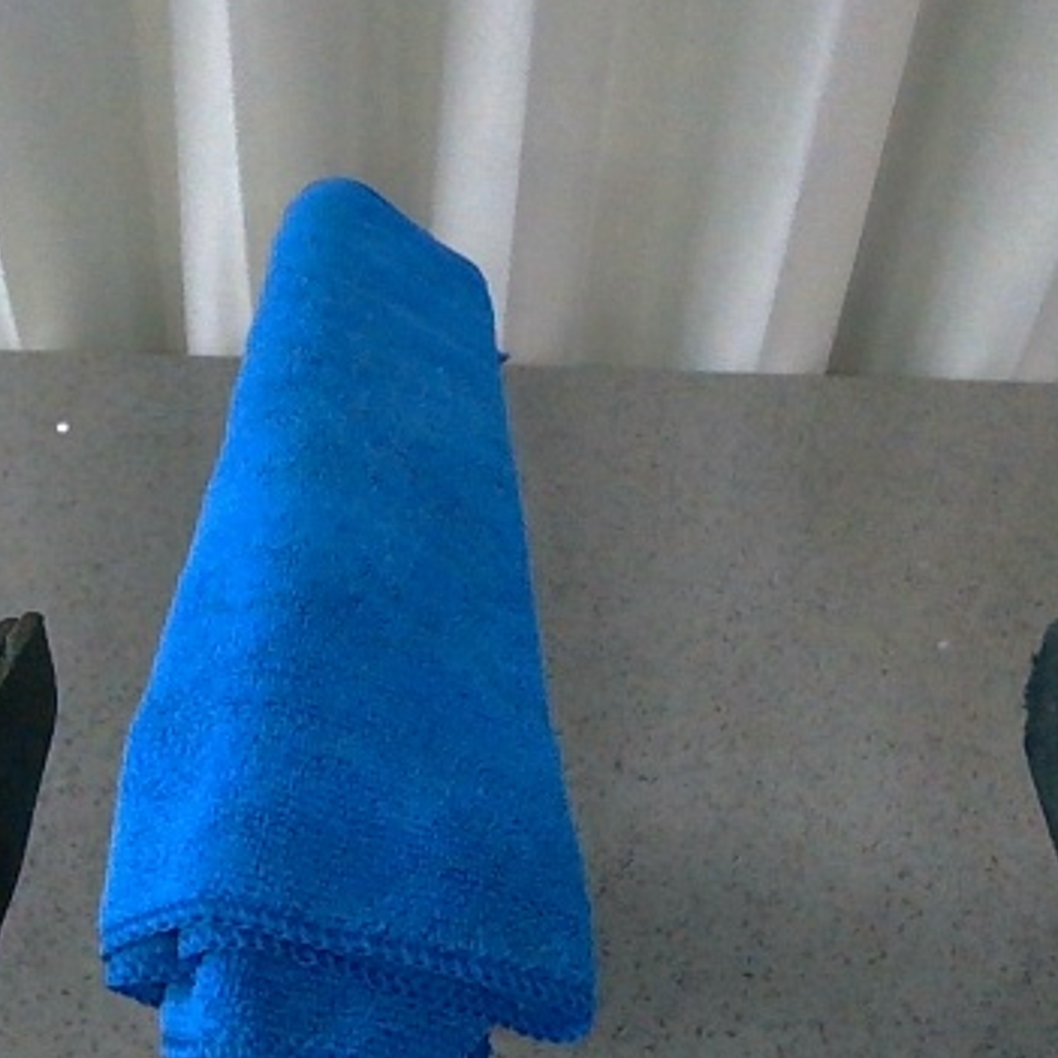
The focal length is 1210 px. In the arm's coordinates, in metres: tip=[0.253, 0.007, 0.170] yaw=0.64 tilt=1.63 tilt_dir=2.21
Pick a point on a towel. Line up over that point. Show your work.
Towel: at (348, 881)
Where the gripper would land: below the picture
Offset right in the picture ≈ -0.020 m
Offset up in the picture ≈ 0.091 m
Picture right, in the arm's axes = (cos(yaw), sin(yaw)) = (cos(0.64), sin(0.64)) = (0.802, 0.597)
Picture up, in the arm's axes = (-sin(yaw), cos(yaw)) = (-0.597, 0.802)
Move = offset right * picture right + offset up * picture up = -0.020 * (0.802, 0.597) + 0.091 * (-0.597, 0.802) = (-0.070, 0.061) m
New position = tip + move = (0.253, 0.007) + (-0.070, 0.061) = (0.183, 0.068) m
Length of the move = sqrt((-0.070)^2 + 0.061^2) = 0.093 m
Already lined up (within 0.02 m)? 0.093 >= 0.02, so no
